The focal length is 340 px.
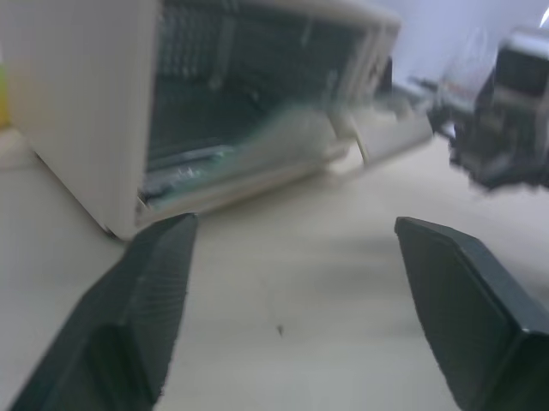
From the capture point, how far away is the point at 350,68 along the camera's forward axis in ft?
1.186

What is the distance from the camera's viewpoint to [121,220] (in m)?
0.225

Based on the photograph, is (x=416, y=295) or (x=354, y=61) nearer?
(x=416, y=295)

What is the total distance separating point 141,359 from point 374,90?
1.206ft

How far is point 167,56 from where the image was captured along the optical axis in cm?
41.7

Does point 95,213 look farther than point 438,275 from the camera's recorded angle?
Yes

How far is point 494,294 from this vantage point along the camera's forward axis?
0.062m

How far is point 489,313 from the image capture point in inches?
2.45

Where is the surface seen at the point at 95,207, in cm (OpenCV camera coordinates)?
(-12.6, 0.1, 23.7)

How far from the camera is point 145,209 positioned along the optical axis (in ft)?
0.744

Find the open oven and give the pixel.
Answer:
(112, 110)

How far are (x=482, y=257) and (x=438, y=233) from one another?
1.1 cm

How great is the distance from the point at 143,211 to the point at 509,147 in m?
0.285

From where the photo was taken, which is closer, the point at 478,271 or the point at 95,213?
the point at 478,271

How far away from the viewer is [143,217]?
231 mm

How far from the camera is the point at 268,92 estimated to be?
1.445 feet

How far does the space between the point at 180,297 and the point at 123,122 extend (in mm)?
132

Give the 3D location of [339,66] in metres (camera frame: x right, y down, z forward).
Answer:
(0.071, -0.154, 0.368)
